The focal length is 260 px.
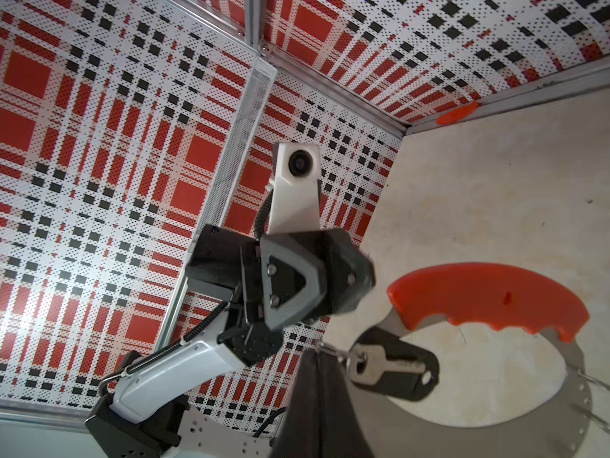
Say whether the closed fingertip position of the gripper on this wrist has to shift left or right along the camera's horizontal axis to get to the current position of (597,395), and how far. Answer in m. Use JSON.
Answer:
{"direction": "right", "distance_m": 0.260}

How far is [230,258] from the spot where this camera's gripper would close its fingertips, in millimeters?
194

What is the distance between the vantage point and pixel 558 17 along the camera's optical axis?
30.6 centimetres

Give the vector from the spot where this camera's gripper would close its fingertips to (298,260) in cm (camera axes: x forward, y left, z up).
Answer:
(6.6, 0.8, 3.1)

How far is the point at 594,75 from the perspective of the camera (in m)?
0.306

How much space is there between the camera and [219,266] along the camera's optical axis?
0.872ft

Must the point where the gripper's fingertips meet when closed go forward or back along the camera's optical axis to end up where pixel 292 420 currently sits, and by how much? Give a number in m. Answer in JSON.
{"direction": "back", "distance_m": 0.028}

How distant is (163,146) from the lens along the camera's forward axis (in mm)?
663

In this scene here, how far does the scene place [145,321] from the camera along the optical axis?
735 millimetres

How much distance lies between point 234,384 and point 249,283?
746 mm

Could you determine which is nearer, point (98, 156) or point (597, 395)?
point (597, 395)

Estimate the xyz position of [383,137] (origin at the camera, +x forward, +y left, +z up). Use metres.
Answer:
(0.764, -0.242, 0.260)

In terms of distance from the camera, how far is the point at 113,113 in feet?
2.068

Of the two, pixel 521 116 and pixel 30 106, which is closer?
pixel 521 116

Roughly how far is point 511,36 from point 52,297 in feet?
3.533

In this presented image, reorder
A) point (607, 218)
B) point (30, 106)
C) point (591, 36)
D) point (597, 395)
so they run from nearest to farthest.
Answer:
point (597, 395) → point (607, 218) → point (591, 36) → point (30, 106)

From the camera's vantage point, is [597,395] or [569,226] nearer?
[597,395]

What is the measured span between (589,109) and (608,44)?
0.097m

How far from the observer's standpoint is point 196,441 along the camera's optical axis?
0.407 metres

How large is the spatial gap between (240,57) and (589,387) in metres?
0.818

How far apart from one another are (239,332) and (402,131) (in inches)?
27.31

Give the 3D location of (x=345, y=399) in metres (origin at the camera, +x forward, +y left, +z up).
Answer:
(0.071, -0.011, -0.044)

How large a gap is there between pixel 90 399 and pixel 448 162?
3.515ft

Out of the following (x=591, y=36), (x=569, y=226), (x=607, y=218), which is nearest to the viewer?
(x=607, y=218)

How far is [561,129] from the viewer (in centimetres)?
31.7

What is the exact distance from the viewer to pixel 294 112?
706 millimetres

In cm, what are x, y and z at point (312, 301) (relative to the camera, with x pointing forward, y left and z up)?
(15.1, -0.5, -3.9)
